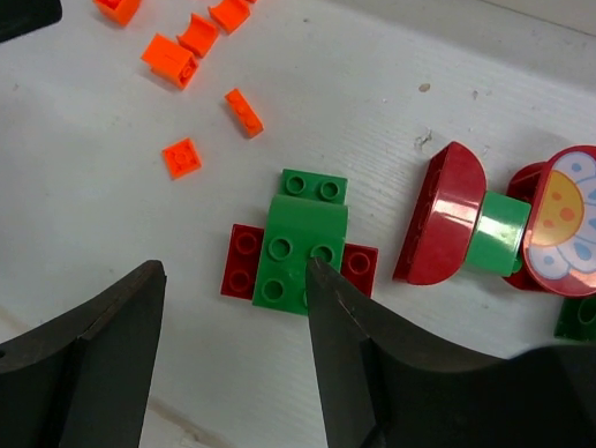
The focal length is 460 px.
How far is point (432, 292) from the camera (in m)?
0.214
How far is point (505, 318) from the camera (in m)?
0.209
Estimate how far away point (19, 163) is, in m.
0.244
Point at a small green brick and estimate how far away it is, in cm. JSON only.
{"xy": [306, 229], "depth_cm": 17.3}
